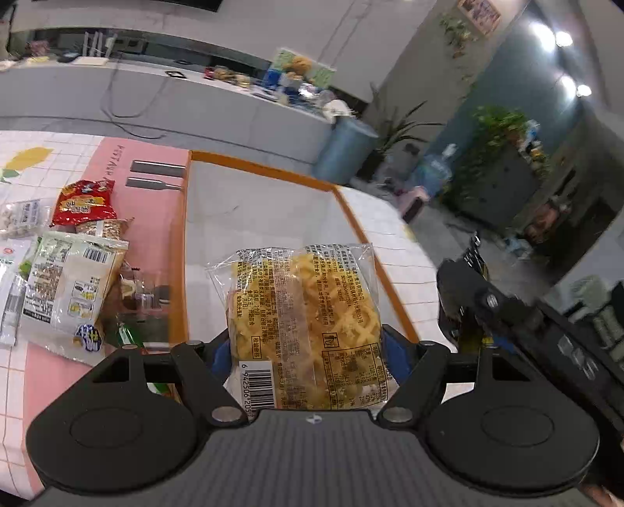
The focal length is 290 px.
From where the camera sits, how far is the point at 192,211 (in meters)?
0.363

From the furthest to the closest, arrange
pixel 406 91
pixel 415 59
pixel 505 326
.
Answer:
pixel 406 91
pixel 415 59
pixel 505 326

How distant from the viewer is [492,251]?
2559 mm

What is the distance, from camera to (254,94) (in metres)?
1.370

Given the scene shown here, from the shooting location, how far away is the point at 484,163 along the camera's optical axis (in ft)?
7.297

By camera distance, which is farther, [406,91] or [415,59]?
[406,91]

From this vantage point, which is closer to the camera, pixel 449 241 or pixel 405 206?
pixel 405 206

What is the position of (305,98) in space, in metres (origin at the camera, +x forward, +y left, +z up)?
(1.541, 0.049, 0.961)

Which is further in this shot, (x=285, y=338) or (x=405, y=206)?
(x=405, y=206)

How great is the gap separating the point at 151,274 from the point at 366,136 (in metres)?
1.466

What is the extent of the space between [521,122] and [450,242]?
1457 millimetres

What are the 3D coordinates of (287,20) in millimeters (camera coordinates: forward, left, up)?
(1234, 147, 1371)

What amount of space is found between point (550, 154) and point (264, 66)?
11.898 feet

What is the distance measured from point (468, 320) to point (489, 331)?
0.017m

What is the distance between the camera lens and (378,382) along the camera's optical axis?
0.411ft

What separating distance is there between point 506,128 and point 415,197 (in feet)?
4.609

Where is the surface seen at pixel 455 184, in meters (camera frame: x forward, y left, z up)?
(2.526, -1.381, 0.744)

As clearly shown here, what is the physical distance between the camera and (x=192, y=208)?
1.176 ft

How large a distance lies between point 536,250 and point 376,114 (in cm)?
364.6

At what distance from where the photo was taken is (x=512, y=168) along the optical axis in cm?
229.0

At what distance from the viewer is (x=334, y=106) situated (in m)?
1.584

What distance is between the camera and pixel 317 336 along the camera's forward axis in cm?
12.9

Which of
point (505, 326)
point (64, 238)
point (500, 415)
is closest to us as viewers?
point (500, 415)
